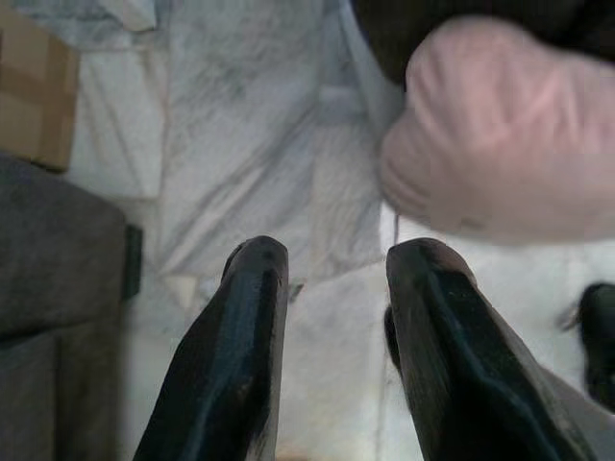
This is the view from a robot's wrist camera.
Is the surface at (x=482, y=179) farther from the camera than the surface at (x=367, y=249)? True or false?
False
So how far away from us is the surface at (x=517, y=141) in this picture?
I'd say 0.357 metres.
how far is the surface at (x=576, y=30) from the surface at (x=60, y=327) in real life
Roughly 0.651 metres.
